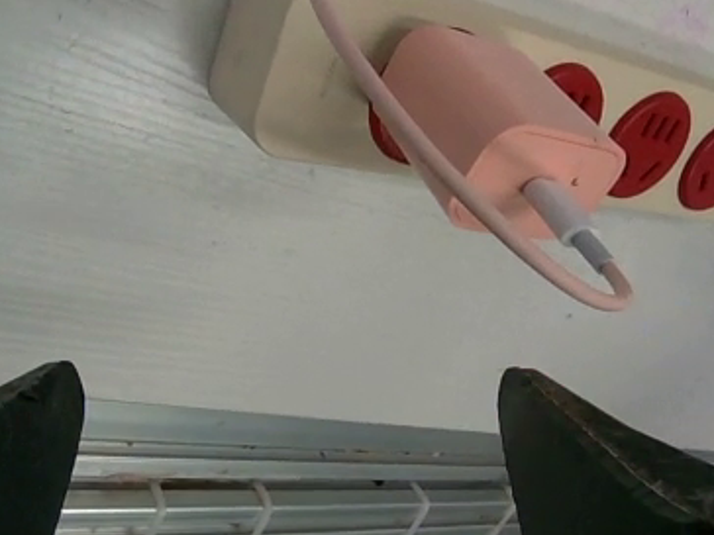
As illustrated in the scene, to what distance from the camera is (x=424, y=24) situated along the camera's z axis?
0.636 feet

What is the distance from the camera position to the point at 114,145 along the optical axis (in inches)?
7.79

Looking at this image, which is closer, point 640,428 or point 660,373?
point 660,373

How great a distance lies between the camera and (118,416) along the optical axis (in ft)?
0.874

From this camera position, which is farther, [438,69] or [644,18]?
[644,18]

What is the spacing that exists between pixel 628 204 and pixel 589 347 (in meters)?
0.116

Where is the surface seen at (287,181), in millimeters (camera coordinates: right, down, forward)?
(-21, -26, 231)

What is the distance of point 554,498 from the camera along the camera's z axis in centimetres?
11.7

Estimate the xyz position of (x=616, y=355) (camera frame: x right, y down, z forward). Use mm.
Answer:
(128, 44, 386)

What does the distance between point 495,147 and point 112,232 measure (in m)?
0.110

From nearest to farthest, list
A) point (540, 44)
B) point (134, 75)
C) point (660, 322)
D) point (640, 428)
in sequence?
point (134, 75) < point (540, 44) < point (660, 322) < point (640, 428)

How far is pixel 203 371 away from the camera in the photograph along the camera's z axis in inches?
10.10

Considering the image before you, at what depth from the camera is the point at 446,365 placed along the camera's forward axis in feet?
1.055

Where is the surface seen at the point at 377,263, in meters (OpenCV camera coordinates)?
(0.007, -0.001, 0.269)

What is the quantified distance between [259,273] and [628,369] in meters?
0.235

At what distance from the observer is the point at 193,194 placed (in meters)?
0.217

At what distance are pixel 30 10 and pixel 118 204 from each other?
0.182ft

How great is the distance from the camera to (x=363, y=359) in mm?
294

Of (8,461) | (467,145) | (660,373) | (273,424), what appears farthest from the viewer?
(660,373)

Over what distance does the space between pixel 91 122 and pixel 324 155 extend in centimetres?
5.9

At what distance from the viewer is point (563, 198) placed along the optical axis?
165 millimetres

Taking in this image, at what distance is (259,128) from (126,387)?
0.354 feet

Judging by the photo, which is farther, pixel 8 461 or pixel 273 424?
pixel 273 424
